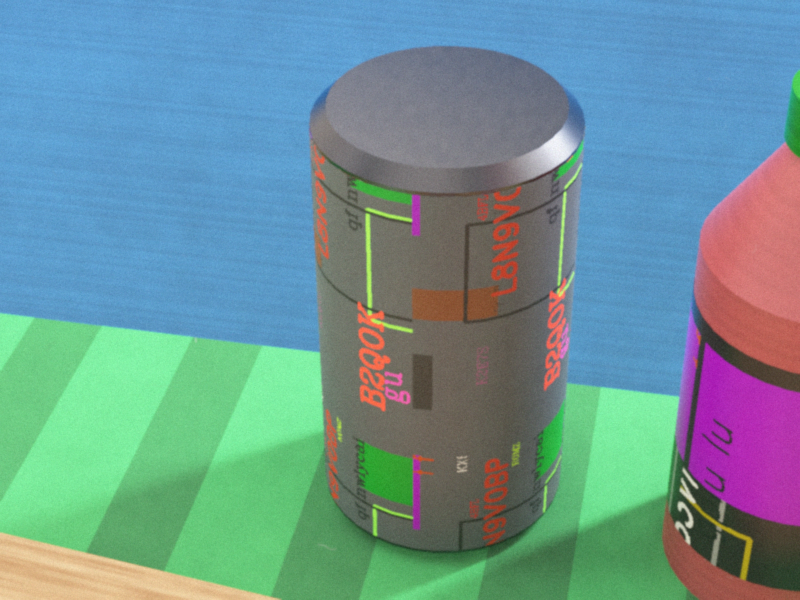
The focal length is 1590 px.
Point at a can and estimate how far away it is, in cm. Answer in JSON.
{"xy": [445, 291], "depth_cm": 37.2}
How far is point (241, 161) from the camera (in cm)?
77.8
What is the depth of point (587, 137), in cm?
73.1
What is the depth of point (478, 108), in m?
0.377
